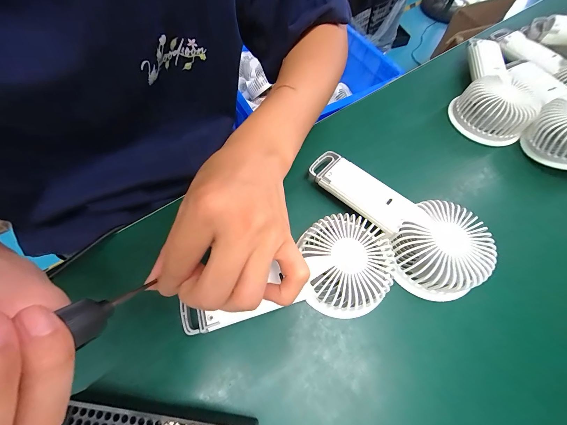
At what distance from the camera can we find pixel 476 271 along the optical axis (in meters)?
0.19

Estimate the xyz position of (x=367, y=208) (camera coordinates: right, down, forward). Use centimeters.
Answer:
(7.9, -0.3, 22.9)

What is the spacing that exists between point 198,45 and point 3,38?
14.2cm

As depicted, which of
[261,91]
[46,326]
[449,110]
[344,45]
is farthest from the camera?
[261,91]

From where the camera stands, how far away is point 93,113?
23.9 cm

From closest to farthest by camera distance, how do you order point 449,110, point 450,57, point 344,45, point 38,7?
point 38,7, point 344,45, point 449,110, point 450,57

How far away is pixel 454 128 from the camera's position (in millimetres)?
315

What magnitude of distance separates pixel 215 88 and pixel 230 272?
23.8 centimetres

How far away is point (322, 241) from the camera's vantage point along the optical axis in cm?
20.2

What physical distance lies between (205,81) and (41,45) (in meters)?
0.14

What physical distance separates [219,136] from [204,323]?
23.5 centimetres

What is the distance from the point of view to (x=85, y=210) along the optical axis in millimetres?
290

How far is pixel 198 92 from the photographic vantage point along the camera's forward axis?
0.28 meters

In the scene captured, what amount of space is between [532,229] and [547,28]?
0.25 metres

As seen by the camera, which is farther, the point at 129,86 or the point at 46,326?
the point at 129,86

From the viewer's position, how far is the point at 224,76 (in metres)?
0.28

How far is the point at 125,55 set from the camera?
0.694 feet

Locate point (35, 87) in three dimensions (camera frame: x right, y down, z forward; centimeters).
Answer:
(-19.8, -10.0, 19.4)

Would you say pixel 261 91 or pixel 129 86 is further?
pixel 261 91

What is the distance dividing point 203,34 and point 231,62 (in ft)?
0.12

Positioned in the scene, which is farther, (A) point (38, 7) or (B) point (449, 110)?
(B) point (449, 110)

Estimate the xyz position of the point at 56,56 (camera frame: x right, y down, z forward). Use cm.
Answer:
(-17.2, -11.9, 18.4)

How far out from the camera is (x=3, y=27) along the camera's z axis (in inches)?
6.16
